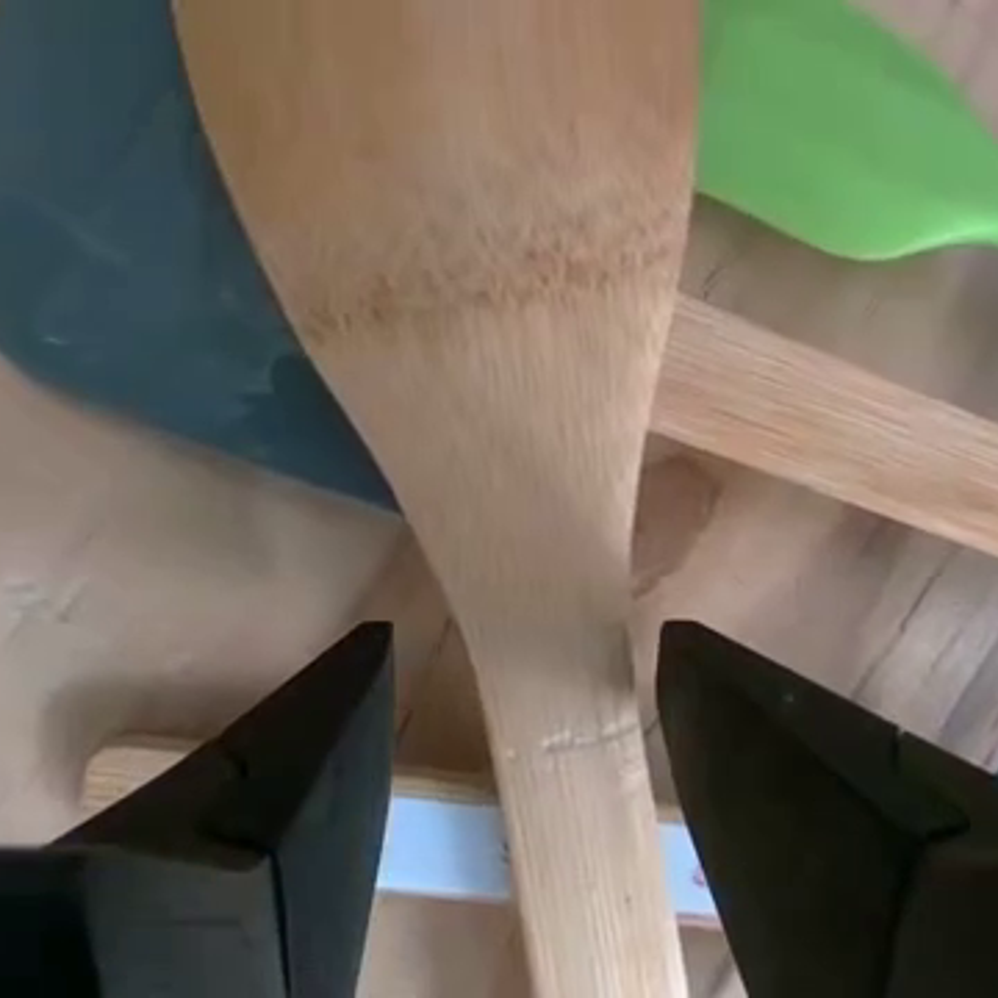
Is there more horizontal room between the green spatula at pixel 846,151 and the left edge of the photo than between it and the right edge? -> yes
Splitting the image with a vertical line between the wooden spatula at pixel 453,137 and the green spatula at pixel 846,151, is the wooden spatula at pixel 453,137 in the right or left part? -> left
